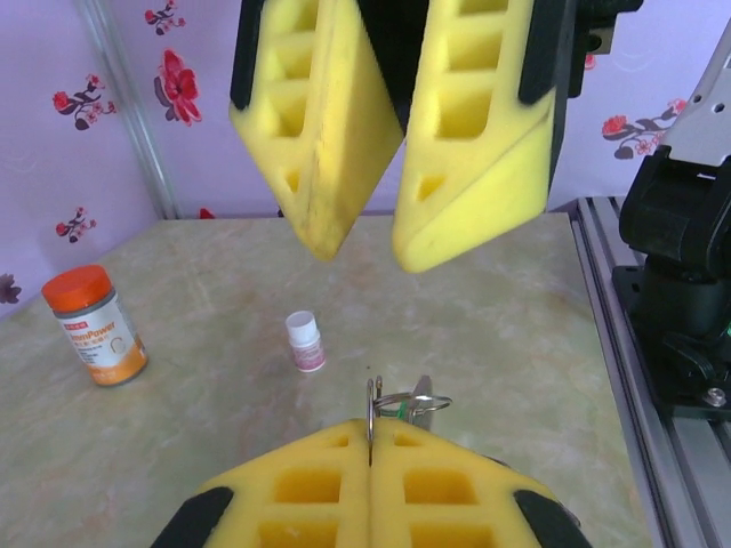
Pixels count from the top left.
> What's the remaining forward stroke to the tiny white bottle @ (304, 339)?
Roughly 24.6 centimetres ahead of the tips.
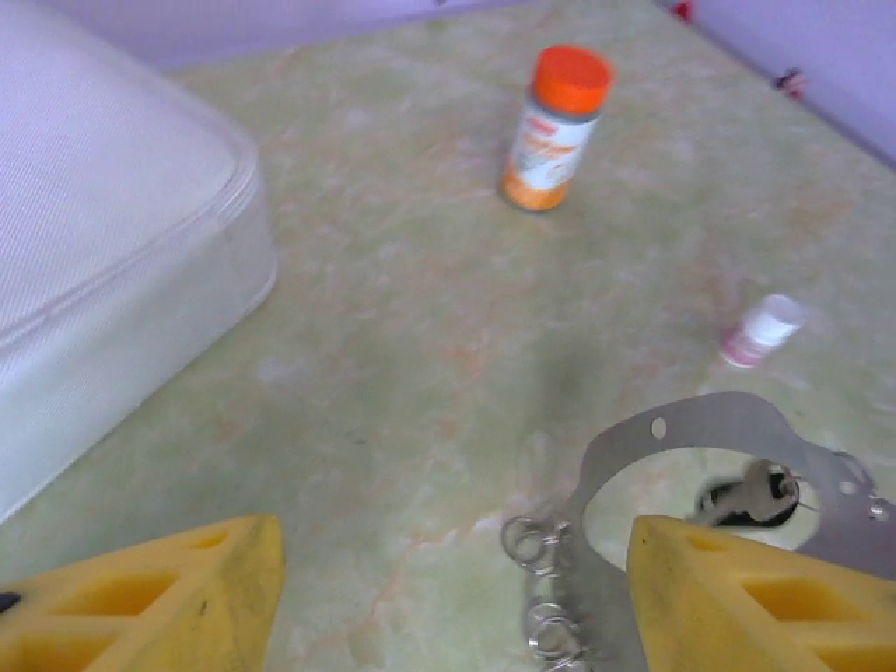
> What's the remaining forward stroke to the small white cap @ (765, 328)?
Roughly 24.3 centimetres ahead of the tips.
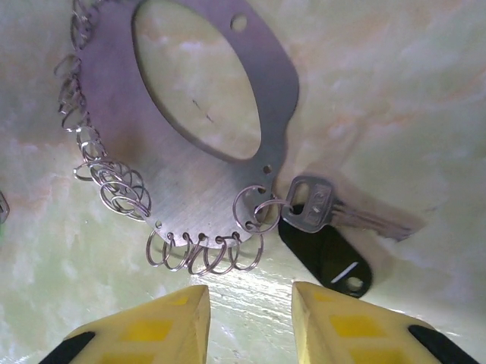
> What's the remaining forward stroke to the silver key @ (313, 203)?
Roughly 4.9 centimetres ahead of the tips.
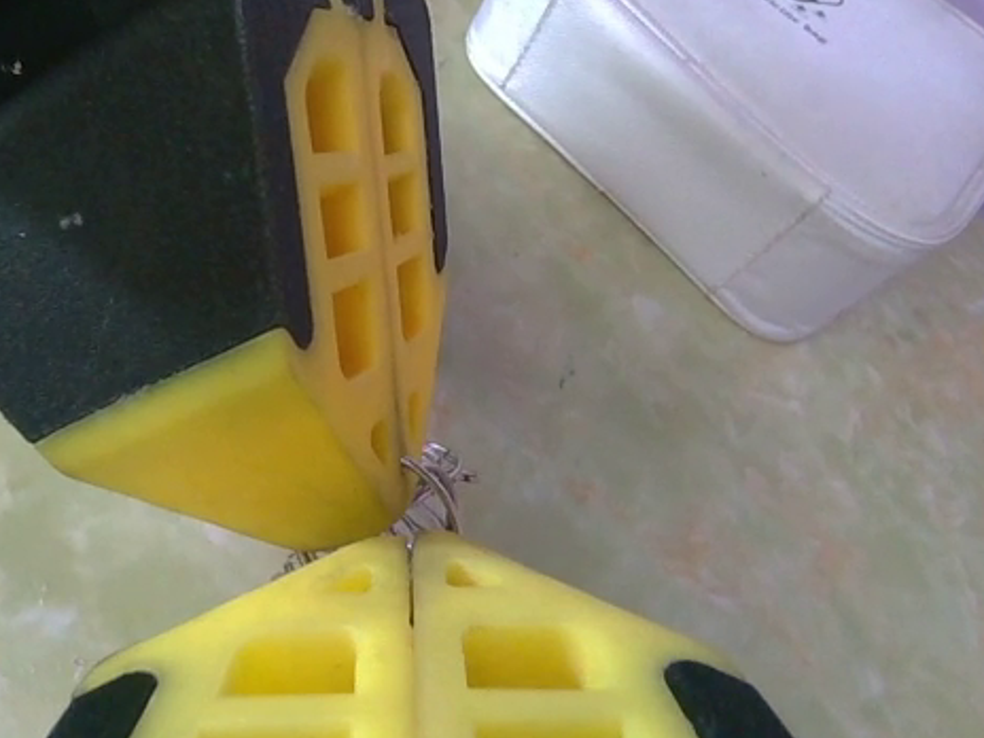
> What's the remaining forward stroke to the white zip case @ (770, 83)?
Roughly 31.0 centimetres ahead of the tips.
